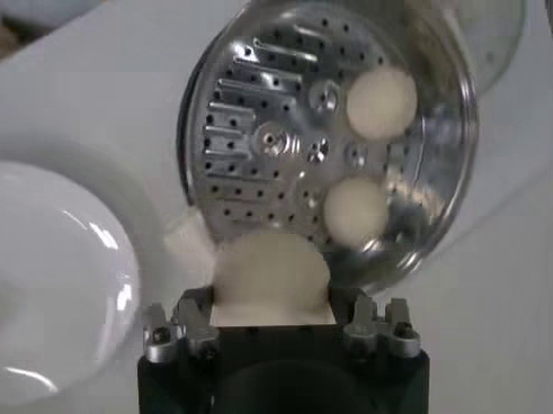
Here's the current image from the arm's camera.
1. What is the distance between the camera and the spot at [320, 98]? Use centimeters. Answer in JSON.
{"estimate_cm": 39.6}
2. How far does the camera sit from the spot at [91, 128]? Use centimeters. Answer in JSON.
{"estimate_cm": 46.4}
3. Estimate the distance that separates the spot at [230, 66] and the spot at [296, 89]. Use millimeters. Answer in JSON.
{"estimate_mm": 72}
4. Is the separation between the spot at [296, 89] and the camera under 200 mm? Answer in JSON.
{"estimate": false}
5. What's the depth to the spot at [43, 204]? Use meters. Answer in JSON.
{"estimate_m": 0.449}
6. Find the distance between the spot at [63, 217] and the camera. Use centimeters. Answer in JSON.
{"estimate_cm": 46.1}
